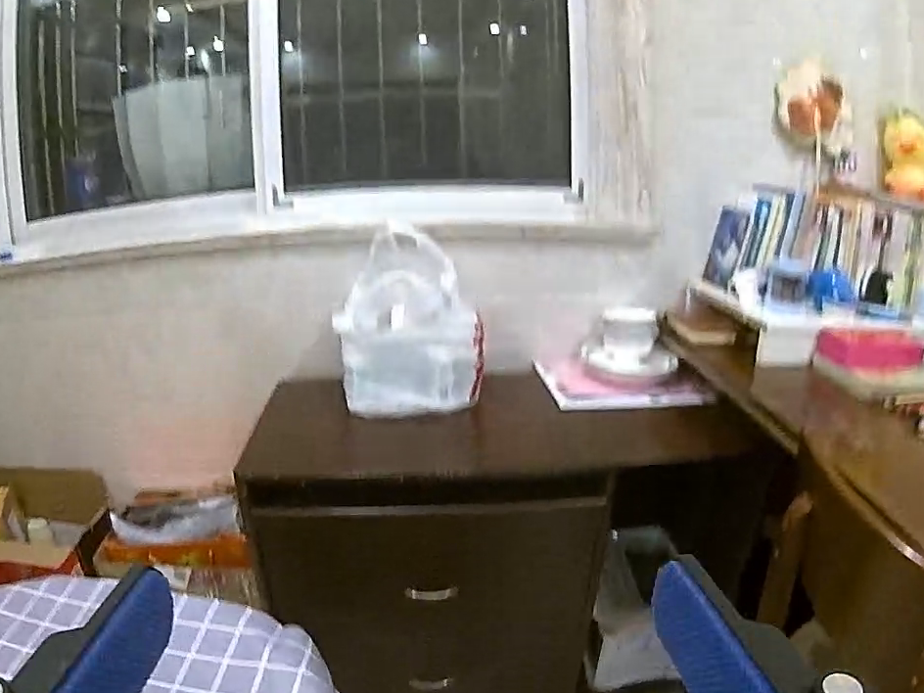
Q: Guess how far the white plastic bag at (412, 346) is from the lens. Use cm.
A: around 101.8 cm
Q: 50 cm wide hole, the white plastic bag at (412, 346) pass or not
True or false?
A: true
